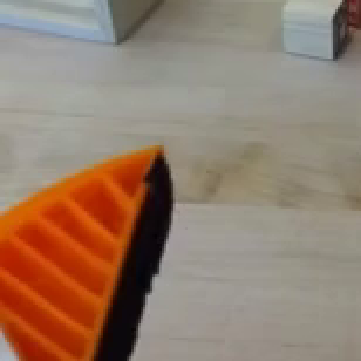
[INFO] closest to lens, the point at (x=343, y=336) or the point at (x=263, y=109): The point at (x=343, y=336).
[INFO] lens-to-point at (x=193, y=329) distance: 35.9 centimeters.
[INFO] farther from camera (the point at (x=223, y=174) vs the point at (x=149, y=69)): The point at (x=149, y=69).
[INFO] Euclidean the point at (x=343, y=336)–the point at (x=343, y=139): 12.3 centimeters.
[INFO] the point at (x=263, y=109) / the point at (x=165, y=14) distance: 11.7 centimeters.
